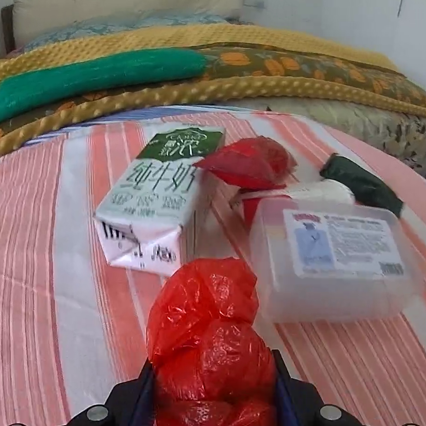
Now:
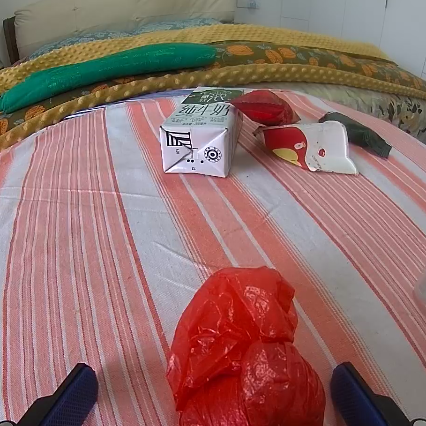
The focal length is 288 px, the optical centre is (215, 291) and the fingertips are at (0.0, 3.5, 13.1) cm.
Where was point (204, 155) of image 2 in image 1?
[154, 253]
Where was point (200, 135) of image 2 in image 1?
[145, 231]
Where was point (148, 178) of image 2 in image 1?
[89, 272]
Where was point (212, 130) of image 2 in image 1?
[160, 228]
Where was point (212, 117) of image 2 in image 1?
[166, 196]
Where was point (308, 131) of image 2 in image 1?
[302, 202]
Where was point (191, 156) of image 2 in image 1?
[139, 250]
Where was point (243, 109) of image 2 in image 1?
[217, 172]
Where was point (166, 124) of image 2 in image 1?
[104, 206]
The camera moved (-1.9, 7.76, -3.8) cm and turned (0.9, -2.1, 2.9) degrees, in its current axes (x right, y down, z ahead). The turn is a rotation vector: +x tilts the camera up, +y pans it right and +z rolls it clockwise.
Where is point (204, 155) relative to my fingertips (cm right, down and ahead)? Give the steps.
Match in image 1: (154, 253)
Lens distortion: too large to triangulate
Depth by eye ≈ 18.1 cm
Right of the camera ≈ -0.8 cm
Down from the camera ≈ -9.3 cm
Offset = (right, down, depth) - fingertips = (-0.8, -9.3, 18.1) - (0.0, 3.5, 13.1) = (-0.8, -12.8, 5.0) cm
Would closing now pinch that exact spot? no
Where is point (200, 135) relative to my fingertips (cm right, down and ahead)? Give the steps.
Match in image 1: (145, 231)
Lens distortion: too large to triangulate
Depth by eye ≈ 16.8 cm
Right of the camera ≈ -0.9 cm
Down from the camera ≈ -10.2 cm
Offset = (right, down, depth) - fingertips = (-0.9, -10.2, 16.8) - (0.0, 3.5, 13.1) = (-0.9, -13.7, 3.7) cm
Would closing now pinch that exact spot? no
